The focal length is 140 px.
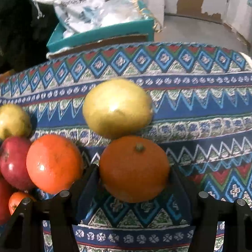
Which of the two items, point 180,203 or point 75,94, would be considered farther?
point 75,94

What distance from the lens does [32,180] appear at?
0.11 m

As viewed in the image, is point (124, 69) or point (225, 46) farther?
point (225, 46)

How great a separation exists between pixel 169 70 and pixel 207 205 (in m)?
0.19

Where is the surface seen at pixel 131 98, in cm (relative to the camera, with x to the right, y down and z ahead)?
(0.5, -2.5, 12.4)

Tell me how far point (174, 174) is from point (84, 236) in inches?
5.13

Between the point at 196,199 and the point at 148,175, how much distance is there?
0.117ft

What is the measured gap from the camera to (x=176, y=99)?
180 millimetres

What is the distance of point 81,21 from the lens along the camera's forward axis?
14.46 inches

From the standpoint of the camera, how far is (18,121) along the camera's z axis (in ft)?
0.53

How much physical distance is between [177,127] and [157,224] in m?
0.12

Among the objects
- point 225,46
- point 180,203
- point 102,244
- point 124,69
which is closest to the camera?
point 180,203

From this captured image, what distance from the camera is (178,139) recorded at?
0.16 m

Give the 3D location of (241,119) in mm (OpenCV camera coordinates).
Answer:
(162, -11, 142)

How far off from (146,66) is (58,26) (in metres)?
0.48

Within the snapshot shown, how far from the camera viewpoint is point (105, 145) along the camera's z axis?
171 millimetres

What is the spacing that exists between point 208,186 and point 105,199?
0.12 meters

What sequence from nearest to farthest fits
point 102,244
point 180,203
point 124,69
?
1. point 180,203
2. point 102,244
3. point 124,69

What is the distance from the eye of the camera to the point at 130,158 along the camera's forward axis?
91 millimetres

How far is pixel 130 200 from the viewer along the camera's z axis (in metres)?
0.09

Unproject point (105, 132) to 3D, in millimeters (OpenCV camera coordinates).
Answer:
(-20, 6, 134)

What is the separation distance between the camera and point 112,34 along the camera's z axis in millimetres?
352
